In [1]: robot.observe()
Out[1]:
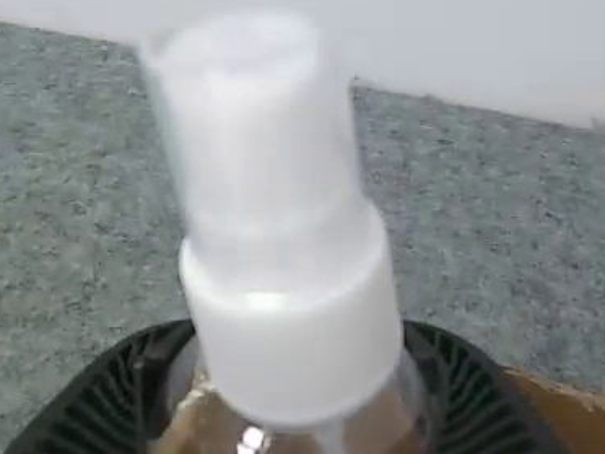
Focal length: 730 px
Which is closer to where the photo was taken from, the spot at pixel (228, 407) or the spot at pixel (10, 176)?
That's the spot at pixel (228, 407).

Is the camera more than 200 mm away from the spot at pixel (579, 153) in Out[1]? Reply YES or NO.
YES

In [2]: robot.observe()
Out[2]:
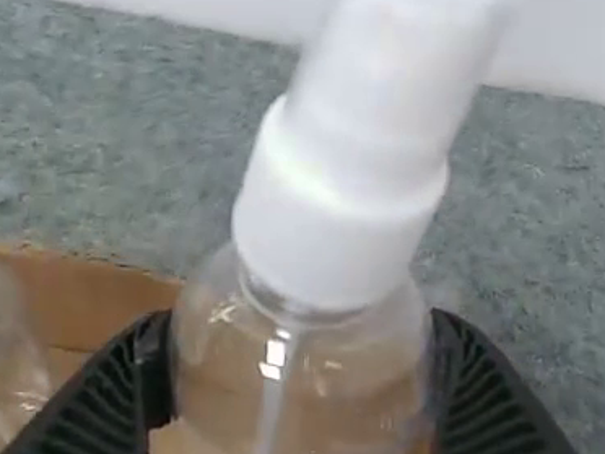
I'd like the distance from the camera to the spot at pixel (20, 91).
It's 364 mm away.

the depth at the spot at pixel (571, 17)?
Maybe 377 mm.

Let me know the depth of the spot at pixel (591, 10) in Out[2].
372 mm from the camera.

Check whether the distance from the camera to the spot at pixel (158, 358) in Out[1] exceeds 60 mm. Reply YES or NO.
YES

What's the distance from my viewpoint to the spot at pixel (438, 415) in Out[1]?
Estimated at 103 mm.

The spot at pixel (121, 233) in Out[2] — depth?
It's roughly 328 mm from the lens.

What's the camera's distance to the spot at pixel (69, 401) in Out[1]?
100 mm or so.

